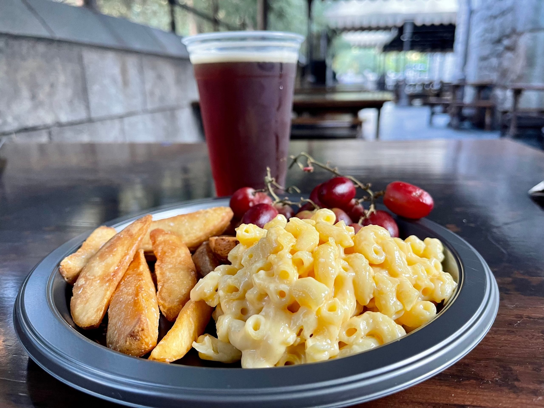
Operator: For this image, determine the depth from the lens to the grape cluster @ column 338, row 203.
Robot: 35.1 cm
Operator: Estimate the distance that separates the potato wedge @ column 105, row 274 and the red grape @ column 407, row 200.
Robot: 18.5 cm
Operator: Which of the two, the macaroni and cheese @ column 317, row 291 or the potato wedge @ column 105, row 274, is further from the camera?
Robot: the potato wedge
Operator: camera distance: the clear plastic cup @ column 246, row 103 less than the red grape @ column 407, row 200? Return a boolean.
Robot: false
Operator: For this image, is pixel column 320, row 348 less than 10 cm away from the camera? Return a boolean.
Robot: false
